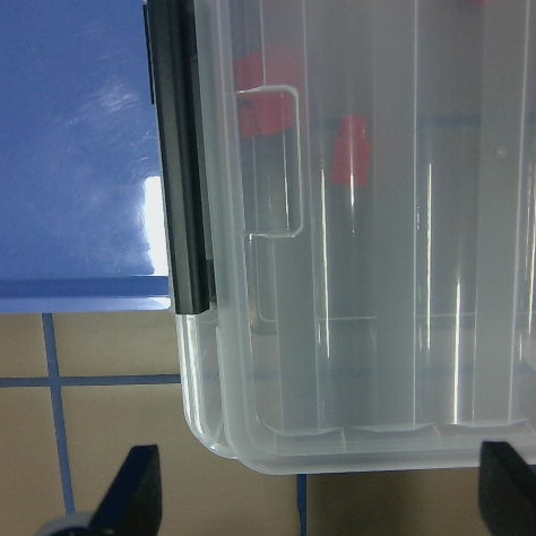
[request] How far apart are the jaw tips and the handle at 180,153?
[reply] 18.6 centimeters
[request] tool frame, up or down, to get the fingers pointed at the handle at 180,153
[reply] up
